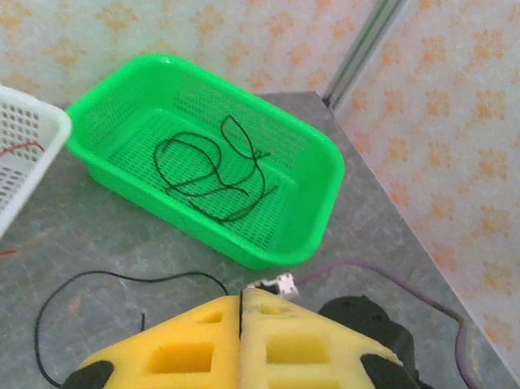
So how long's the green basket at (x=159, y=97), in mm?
I'd say 376 mm.
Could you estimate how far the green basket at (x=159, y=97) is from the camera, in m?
Roughly 0.684 m from the viewpoint.
